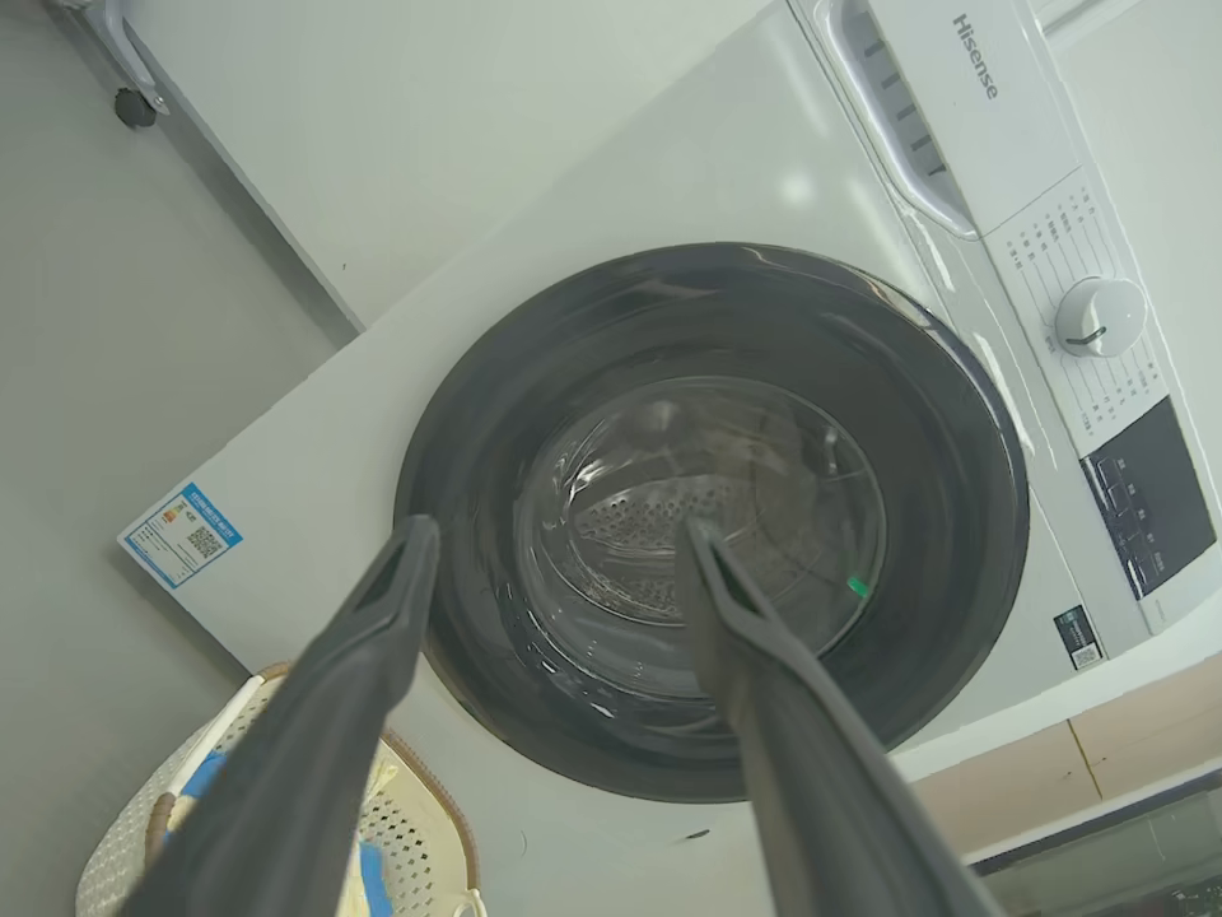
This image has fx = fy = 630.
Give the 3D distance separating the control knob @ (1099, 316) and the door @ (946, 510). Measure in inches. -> around 6.9 inches
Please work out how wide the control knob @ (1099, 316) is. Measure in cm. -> around 6.7 centimeters
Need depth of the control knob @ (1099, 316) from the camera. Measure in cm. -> around 43.6 centimeters
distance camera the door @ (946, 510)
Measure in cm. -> around 46.2 centimeters
